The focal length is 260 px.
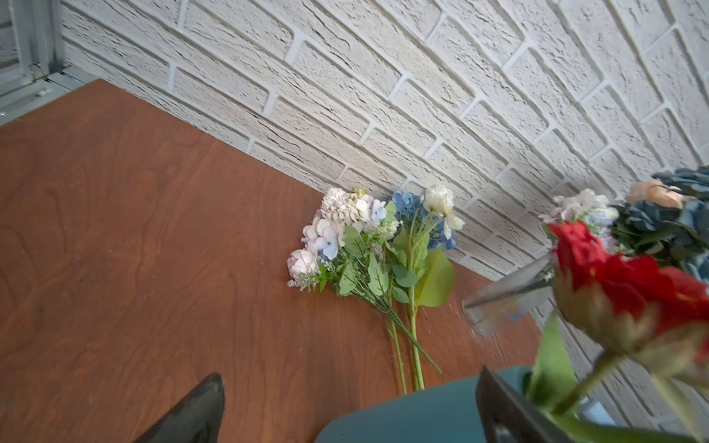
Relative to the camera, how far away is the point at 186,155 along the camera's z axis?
401mm

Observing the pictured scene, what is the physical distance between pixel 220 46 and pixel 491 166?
54.1 cm

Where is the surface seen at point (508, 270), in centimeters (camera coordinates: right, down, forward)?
(46.9, 14.0, 78.8)

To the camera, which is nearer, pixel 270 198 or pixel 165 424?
pixel 165 424

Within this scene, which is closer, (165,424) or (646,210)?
(165,424)

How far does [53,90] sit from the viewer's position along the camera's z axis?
0.36 metres

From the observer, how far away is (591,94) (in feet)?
1.57

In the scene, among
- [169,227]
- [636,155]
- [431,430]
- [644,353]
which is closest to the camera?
[644,353]

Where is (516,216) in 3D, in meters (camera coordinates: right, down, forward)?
(0.408, -0.009, 0.659)

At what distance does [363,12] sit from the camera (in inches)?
15.44

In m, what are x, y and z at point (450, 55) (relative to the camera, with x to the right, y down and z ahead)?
(0.154, -0.250, 0.431)

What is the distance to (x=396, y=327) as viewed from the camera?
16.64 inches

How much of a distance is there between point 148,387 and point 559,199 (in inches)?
23.61

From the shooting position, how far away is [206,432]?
0.08 m

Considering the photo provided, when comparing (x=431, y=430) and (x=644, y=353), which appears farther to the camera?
(x=431, y=430)

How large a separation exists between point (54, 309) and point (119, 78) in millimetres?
368

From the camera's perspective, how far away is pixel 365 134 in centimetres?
50.5

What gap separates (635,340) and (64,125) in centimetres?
53.1

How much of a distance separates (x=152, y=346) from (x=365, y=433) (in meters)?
0.20

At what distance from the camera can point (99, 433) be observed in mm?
184

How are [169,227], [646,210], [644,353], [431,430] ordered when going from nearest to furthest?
[644,353] < [431,430] < [169,227] < [646,210]

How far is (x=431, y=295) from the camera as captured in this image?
1.484ft

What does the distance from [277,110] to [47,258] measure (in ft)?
1.14
